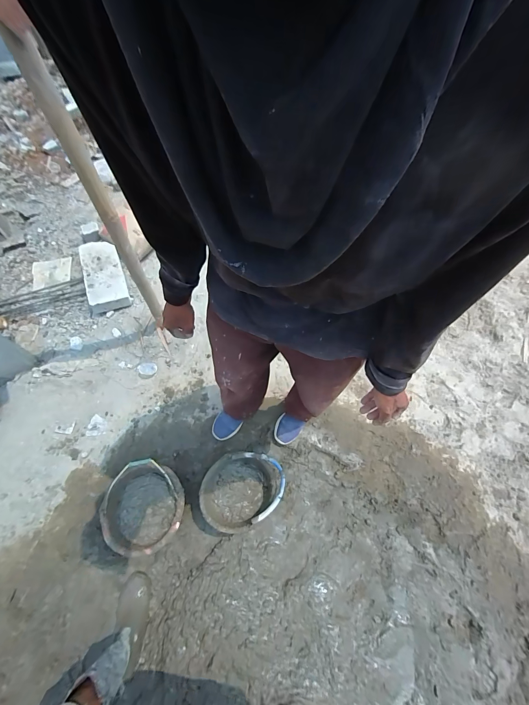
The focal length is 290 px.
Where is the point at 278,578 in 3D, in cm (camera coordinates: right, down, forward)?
(5.4, 85.0, 110.5)

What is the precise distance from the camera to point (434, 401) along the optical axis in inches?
54.80

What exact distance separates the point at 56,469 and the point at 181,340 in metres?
0.743

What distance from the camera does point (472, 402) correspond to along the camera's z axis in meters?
1.404

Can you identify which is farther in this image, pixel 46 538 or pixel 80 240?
pixel 80 240

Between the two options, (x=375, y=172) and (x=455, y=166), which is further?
(x=455, y=166)

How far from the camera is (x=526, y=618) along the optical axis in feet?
3.380

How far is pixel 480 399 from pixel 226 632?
1433 millimetres

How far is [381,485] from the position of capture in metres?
1.247

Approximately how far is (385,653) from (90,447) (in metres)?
1.341

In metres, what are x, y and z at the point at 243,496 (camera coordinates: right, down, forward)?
(-0.079, 0.552, 1.128)

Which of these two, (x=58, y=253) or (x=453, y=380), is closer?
(x=453, y=380)

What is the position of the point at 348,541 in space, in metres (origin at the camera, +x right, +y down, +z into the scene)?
(0.341, 0.763, 1.186)

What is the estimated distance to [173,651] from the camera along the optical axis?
0.949m

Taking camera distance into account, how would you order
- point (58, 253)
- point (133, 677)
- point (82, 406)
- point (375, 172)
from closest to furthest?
point (375, 172) → point (133, 677) → point (82, 406) → point (58, 253)

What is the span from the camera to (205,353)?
146.3 cm

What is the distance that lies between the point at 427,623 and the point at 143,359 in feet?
5.160

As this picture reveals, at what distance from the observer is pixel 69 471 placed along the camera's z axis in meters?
1.183

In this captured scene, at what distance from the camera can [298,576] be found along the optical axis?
3.650 ft

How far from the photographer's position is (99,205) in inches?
36.32

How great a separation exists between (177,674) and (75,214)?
2314 millimetres

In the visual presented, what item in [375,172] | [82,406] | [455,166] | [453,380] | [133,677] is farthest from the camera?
[453,380]

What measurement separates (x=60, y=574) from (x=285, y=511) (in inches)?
32.30
